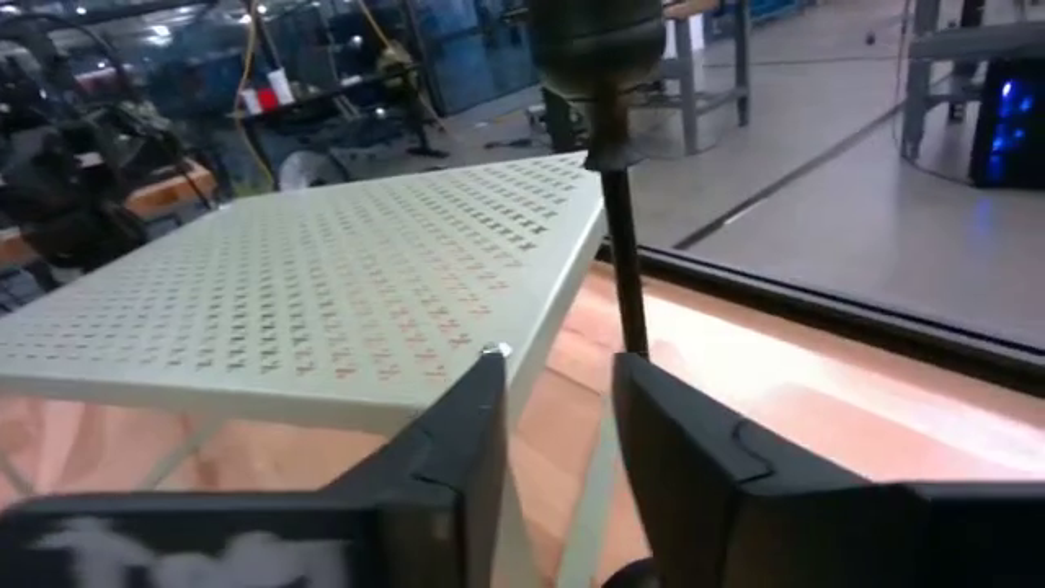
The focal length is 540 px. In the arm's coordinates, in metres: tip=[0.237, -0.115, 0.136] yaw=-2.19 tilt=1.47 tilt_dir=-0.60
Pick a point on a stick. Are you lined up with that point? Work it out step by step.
Stick: at (622, 247)
Spot straight below the gripper: (588, 443)
Gap right in the image ≈ 0.016 m
Gap up in the image ≈ 0.017 m
Image right, in the arm's axes = (cos(yaw), sin(yaw)) = (cos(-2.19), sin(-2.19)) = (-0.580, -0.814)
Image up, in the arm's axes = (-sin(yaw), cos(yaw)) = (0.814, -0.580)
Move = gap right · image right + gap up · image up = 0.016 · (-0.580, -0.814) + 0.017 · (0.814, -0.580) = (0.005, -0.023) m
Target = tip + move = (0.237, -0.115) + (0.005, -0.023) = (0.242, -0.138) m
Distance to move = √(0.005² + (-0.023)²) = 0.024 m
Lined up (within 0.02 m)? 0.024 ≥ 0.02, so no
